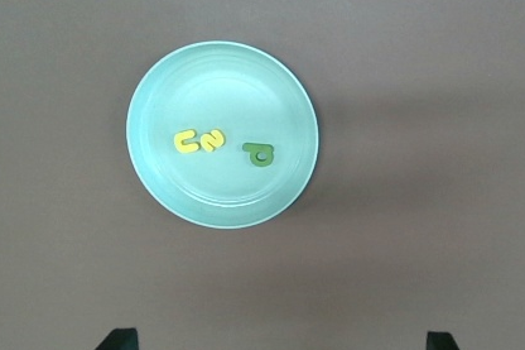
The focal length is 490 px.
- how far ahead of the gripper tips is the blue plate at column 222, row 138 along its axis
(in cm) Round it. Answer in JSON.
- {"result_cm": 37}
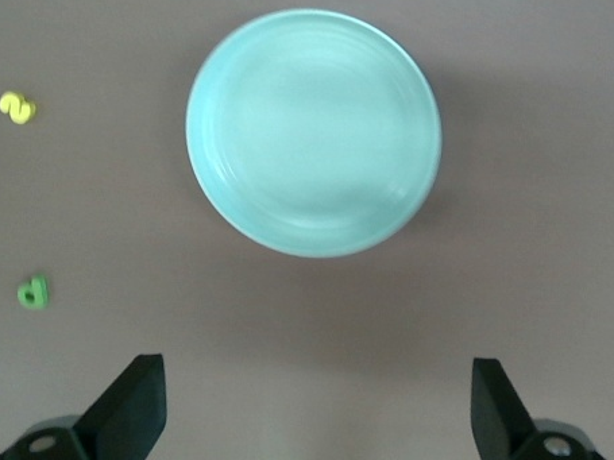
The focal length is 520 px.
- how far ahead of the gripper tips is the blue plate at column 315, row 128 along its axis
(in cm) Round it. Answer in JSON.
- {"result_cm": 27}
